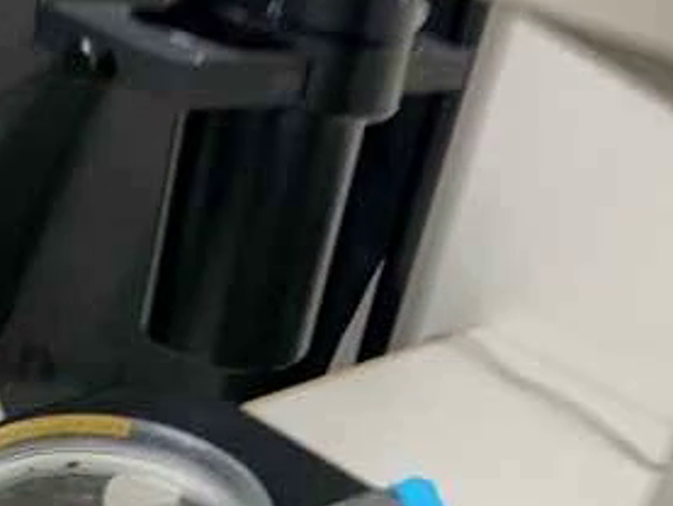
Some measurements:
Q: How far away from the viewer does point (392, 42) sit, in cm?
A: About 27.9 cm.
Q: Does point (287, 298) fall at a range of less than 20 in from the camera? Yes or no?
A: Yes
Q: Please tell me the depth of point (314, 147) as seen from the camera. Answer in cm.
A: 27.8 cm or so.
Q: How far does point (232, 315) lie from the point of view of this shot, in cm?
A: The camera is 28.5 cm from point (232, 315).
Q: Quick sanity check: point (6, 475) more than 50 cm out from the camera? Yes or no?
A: No
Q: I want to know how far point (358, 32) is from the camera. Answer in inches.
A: Approximately 10.7 in.
